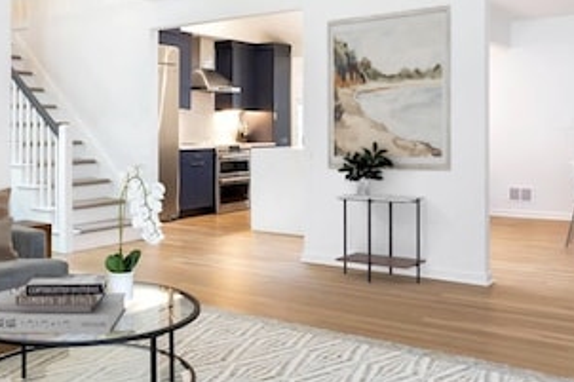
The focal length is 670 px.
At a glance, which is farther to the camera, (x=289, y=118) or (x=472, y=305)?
(x=289, y=118)

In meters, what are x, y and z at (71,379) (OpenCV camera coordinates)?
(-1.01, 0.88, 3.03)

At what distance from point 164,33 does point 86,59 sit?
3.56ft

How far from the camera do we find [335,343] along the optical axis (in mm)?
3763

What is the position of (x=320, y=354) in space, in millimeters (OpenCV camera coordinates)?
(160, 849, 3562)

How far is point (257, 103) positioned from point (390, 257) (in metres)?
5.55

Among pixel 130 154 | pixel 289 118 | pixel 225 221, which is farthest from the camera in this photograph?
pixel 289 118

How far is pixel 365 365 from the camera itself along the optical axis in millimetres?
3410

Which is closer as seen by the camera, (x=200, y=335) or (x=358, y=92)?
(x=200, y=335)

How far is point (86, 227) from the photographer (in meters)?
6.63

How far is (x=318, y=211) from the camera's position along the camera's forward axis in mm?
6142

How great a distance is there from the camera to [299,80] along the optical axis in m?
11.7

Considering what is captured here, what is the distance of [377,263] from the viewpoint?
5449 mm

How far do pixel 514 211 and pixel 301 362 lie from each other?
7142mm

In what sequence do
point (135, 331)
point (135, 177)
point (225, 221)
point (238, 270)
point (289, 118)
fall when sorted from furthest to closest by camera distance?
point (289, 118)
point (225, 221)
point (238, 270)
point (135, 177)
point (135, 331)

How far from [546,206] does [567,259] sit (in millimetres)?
3164

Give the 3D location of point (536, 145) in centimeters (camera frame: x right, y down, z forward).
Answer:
(328, -61, 961)

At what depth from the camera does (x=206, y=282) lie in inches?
207

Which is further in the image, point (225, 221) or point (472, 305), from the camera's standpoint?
point (225, 221)

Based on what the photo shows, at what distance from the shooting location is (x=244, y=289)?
502 cm

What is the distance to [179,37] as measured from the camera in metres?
8.58

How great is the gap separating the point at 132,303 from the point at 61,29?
613 centimetres

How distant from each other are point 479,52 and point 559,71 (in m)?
4.55
